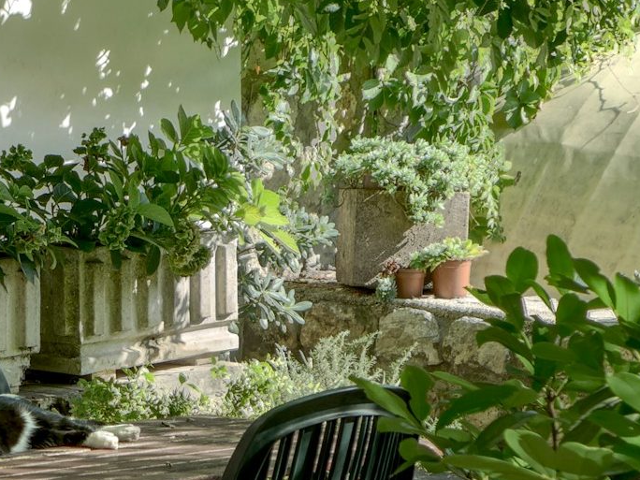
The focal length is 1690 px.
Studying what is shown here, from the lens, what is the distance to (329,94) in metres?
8.42

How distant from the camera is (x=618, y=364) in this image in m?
1.42

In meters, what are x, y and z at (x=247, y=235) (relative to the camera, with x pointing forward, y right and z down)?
(8.53, -0.36, -0.02)

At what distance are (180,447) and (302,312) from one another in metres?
5.55

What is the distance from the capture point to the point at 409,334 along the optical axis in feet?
30.3

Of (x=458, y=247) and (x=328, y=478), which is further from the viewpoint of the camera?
(x=458, y=247)

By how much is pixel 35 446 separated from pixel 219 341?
3040 millimetres

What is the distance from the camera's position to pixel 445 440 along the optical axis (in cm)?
143

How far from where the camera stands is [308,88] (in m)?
7.33

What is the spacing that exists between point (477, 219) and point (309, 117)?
1232 mm

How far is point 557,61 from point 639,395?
13.5 ft

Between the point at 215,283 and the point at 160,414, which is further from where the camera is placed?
the point at 215,283

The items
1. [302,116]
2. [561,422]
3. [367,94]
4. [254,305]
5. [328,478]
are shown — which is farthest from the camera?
[302,116]

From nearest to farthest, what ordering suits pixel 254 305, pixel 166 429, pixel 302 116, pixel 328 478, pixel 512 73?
pixel 328 478 < pixel 166 429 < pixel 512 73 < pixel 254 305 < pixel 302 116

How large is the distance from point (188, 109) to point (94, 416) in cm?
282

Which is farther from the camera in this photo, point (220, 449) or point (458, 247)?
point (458, 247)

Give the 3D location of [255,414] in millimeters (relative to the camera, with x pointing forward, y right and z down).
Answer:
(6176, -234, 637)

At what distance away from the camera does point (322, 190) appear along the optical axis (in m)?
10.0

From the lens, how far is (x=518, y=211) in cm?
1077

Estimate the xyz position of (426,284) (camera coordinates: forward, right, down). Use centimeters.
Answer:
(959, 59, 25)

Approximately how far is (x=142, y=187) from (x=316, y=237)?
285cm

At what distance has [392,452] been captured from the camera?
3.70m

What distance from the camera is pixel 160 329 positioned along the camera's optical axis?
6.79 m
